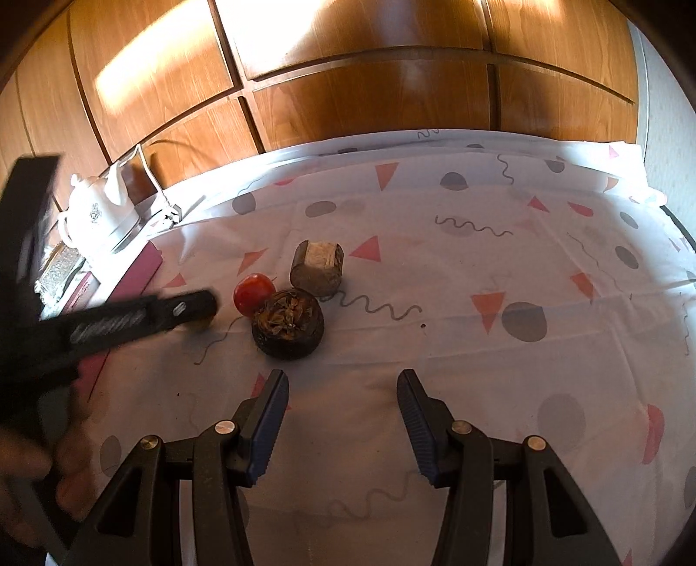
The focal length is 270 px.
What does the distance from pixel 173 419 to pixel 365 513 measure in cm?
12.0

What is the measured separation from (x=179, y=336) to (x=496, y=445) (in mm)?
200

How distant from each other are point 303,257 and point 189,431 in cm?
12.4

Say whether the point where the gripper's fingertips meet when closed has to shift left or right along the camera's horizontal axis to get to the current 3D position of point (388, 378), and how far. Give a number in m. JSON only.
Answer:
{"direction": "right", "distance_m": 0.021}

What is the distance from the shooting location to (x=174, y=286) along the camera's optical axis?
219 mm

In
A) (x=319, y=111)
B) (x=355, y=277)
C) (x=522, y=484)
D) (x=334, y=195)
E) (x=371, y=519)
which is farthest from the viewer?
(x=319, y=111)

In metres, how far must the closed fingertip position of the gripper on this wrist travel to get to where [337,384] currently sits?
0.005

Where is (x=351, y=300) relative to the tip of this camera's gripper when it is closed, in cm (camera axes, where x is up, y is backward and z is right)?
(3.9, -3.7, 0.5)

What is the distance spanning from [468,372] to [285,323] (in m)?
0.097

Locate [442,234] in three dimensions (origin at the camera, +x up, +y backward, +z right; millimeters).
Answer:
(54, -194, 78)

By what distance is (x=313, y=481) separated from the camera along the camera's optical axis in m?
0.097

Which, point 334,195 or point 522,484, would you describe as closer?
point 522,484

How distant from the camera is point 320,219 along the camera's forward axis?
0.238 m

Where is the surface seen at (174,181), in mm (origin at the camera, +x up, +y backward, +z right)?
(246, -421, -337)

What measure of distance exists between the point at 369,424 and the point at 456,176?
24.8 centimetres

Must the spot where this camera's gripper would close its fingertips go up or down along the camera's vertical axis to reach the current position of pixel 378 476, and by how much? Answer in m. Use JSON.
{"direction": "down", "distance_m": 0.035}

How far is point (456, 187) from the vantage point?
0.769 ft

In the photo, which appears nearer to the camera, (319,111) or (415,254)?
(415,254)

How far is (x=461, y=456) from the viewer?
2.43 inches

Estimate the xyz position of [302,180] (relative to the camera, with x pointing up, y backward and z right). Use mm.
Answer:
(131, -262, -43)

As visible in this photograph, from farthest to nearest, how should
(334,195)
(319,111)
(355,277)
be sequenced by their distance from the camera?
1. (319,111)
2. (334,195)
3. (355,277)

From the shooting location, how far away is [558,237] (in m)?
0.167

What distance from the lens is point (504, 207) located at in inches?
8.03

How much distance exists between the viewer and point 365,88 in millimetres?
297

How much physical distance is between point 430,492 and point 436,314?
95mm

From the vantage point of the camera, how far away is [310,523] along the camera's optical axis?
0.083m

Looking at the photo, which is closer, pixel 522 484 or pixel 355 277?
pixel 522 484
